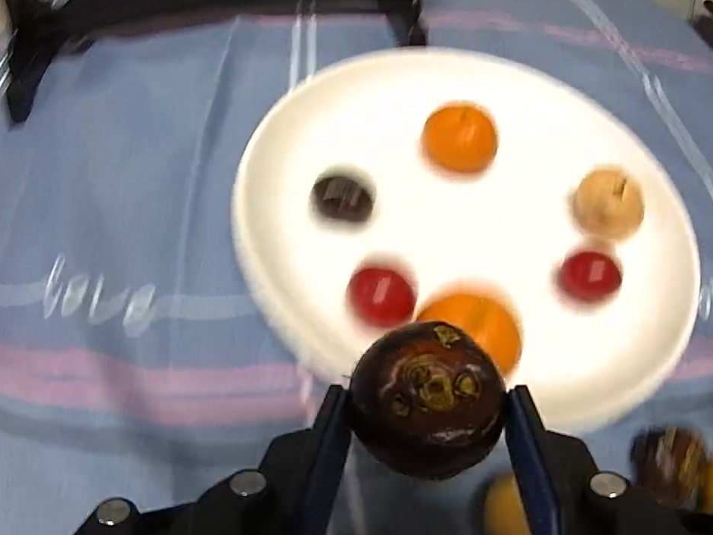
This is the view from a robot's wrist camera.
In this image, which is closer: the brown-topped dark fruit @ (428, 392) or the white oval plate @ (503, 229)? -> brown-topped dark fruit
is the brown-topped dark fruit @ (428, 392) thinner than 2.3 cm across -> No.
